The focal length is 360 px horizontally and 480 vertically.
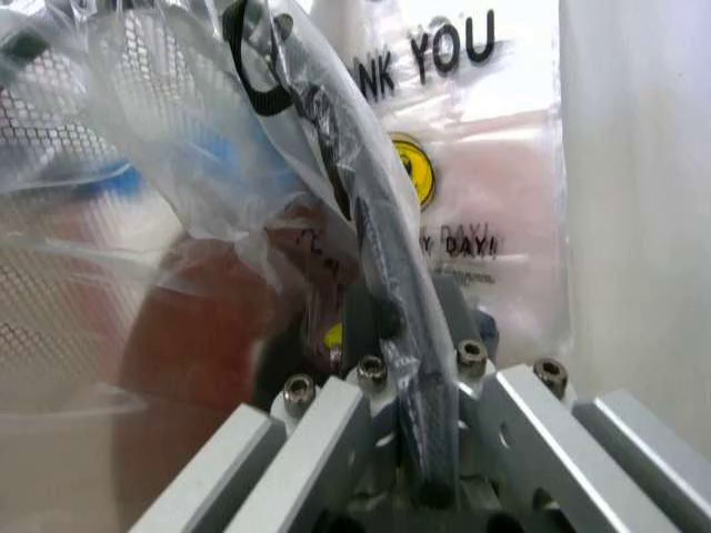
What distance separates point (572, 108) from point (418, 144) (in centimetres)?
14.1

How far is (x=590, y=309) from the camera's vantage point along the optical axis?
0.361 m

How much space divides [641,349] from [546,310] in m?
0.119

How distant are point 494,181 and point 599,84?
0.354 ft

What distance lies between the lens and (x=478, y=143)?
12.76 inches

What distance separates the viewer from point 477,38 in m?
0.306

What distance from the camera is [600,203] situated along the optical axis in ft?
1.095

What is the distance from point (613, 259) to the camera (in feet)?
1.117

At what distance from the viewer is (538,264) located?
12.43 inches

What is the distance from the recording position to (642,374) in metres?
0.353

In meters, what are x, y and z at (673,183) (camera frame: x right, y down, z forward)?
(0.275, -0.054, 0.304)

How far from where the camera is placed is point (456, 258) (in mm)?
369

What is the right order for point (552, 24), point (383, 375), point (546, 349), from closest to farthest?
point (383, 375), point (552, 24), point (546, 349)

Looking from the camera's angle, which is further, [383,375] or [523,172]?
[523,172]

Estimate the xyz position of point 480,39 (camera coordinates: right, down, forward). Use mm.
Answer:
(109, -146, 304)

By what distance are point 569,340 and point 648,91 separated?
16.8cm

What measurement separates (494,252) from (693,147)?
0.542 feet

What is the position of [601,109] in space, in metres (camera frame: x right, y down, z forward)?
(0.221, -0.105, 0.315)

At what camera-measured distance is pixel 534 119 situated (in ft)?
0.956

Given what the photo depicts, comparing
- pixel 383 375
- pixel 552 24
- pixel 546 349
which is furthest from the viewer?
pixel 546 349

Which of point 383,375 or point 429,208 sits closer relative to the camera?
point 383,375

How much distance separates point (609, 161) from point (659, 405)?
19.2 cm

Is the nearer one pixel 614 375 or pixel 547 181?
pixel 547 181
